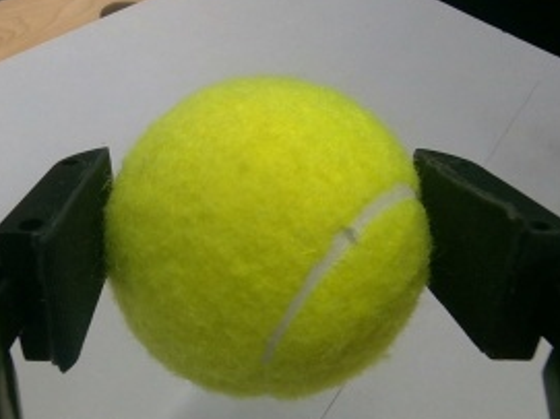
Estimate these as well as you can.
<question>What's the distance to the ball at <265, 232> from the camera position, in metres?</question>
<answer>roughly 0.078 metres</answer>
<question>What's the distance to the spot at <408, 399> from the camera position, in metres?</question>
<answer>roughly 0.214 metres</answer>
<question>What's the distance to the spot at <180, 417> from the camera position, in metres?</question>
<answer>roughly 0.183 metres</answer>
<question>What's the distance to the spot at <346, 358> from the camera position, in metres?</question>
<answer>roughly 0.087 metres</answer>
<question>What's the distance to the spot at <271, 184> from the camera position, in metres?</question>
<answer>roughly 0.079 metres</answer>
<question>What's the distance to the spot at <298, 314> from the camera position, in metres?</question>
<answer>roughly 0.079 metres</answer>
